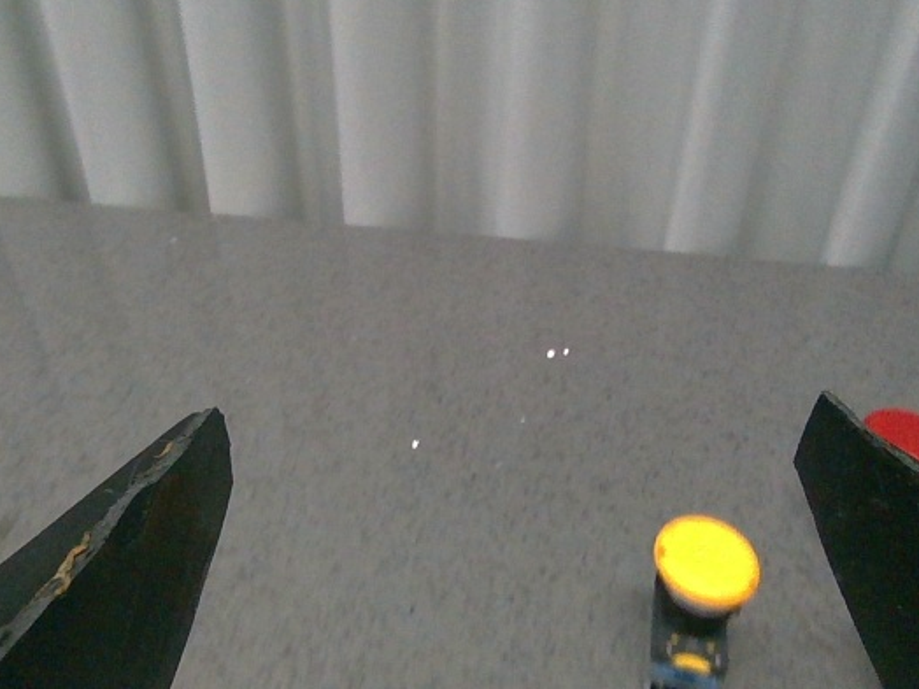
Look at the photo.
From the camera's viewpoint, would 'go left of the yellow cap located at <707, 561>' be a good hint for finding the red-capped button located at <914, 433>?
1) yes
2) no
2
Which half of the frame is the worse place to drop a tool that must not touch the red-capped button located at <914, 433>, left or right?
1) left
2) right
2
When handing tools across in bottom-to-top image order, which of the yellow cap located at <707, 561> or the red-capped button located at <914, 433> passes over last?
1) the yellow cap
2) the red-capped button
2
